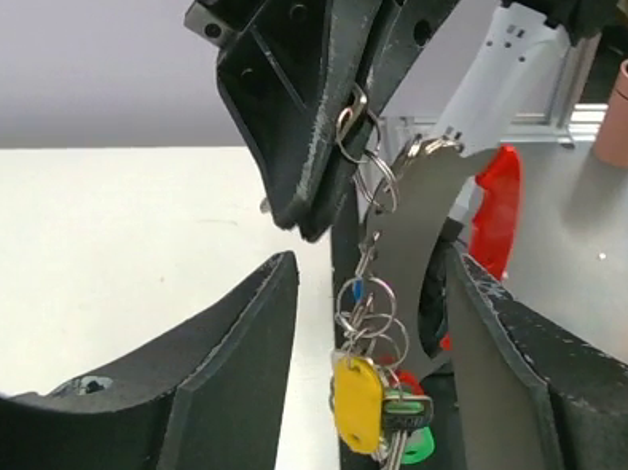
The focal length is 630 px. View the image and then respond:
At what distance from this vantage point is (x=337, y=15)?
190 millimetres

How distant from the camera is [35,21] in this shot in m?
0.76

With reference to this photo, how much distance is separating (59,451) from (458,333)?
8.9 cm

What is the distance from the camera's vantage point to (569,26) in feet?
1.63

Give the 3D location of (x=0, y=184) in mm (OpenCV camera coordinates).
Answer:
(-372, -62, 780)

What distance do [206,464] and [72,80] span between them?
82.9 cm

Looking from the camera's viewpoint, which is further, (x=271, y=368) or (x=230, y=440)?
(x=271, y=368)

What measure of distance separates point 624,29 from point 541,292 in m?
1.98

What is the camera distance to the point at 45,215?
74.6 cm

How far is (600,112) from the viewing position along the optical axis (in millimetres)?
876

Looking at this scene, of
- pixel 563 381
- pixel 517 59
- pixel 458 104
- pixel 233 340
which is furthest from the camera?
pixel 458 104

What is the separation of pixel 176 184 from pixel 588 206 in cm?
51.1

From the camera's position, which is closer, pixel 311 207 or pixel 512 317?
pixel 512 317

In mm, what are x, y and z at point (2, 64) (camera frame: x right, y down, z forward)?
(-385, -213, 799)

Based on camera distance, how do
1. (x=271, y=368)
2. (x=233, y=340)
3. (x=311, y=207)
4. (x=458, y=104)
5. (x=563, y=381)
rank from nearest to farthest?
(x=563, y=381)
(x=233, y=340)
(x=271, y=368)
(x=311, y=207)
(x=458, y=104)

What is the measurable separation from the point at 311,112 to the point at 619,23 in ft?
7.87

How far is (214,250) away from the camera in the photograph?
71.0cm

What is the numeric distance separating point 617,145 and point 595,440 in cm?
83.1

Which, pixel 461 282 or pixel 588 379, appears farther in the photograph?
pixel 461 282

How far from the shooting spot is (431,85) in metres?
0.84

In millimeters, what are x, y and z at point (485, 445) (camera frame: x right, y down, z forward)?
(27, 33, 99)

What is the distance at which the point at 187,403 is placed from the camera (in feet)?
0.23

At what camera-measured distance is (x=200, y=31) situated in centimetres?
23.3
